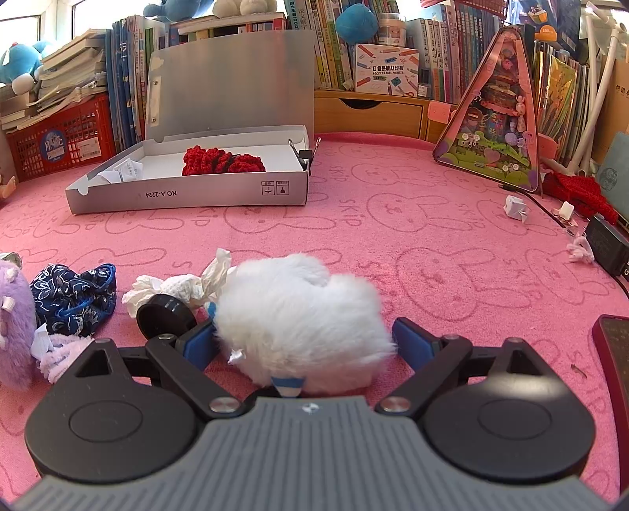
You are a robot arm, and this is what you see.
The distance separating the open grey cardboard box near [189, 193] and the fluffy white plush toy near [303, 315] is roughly 21.8 cm.
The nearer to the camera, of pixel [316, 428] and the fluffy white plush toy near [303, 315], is pixel [316, 428].
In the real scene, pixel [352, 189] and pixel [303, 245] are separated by 12.5 cm, point to point.
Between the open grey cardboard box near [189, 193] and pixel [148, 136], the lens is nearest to the open grey cardboard box near [189, 193].
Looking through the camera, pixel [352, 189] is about 32.5 cm away.
